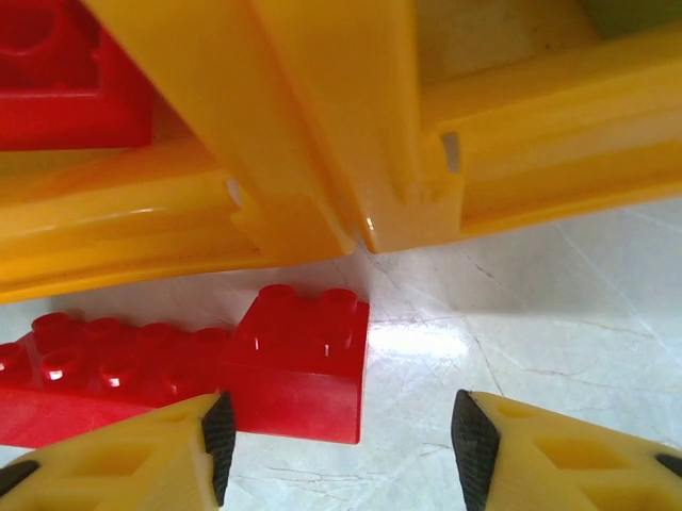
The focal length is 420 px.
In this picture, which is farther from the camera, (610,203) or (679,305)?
(679,305)

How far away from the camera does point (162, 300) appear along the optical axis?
0.12 metres

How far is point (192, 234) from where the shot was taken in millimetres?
71

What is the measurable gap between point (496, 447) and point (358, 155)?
6.0 cm

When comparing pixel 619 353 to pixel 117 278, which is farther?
pixel 619 353

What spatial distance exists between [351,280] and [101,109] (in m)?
0.07

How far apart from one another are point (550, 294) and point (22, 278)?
0.12m

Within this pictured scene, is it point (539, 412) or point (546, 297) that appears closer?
point (539, 412)

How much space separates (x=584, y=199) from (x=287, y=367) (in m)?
0.07

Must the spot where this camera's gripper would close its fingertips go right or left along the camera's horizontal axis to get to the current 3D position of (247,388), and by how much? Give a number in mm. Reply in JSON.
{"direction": "left", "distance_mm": 22}

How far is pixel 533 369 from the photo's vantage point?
0.12 meters

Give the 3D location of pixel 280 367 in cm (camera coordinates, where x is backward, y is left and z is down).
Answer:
(-9.2, 1.2, 2.4)

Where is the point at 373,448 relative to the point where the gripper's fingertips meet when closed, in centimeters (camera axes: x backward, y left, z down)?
(-4.1, -1.1, 2.7)

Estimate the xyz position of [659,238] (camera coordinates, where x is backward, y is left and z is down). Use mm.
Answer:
(-99, -77, -4)

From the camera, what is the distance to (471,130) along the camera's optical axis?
2.14 inches

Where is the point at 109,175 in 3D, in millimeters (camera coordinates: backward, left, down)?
(-70, 38, -14)

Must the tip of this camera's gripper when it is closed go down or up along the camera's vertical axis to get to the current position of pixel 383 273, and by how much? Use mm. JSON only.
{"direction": "up", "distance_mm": 31}

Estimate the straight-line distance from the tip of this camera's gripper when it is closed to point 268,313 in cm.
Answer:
3.1

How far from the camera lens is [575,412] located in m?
0.12

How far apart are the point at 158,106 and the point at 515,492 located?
0.10 meters

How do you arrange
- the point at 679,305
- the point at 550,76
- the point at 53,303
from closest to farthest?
the point at 550,76 < the point at 679,305 < the point at 53,303

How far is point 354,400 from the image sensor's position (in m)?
0.09

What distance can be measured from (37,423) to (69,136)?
0.07m

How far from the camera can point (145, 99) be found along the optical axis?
0.08m

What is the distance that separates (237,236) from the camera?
0.07 meters

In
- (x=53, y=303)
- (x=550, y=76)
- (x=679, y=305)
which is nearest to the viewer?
(x=550, y=76)

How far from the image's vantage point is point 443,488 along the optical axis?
137 mm
